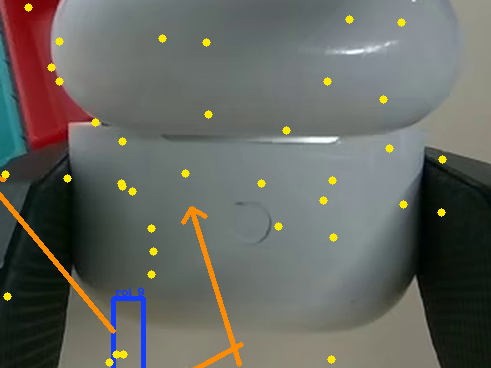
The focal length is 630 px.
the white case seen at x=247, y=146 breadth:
2.5 centimeters.
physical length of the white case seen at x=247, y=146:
4.8 centimeters.
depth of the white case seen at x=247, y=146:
8.4 centimeters.
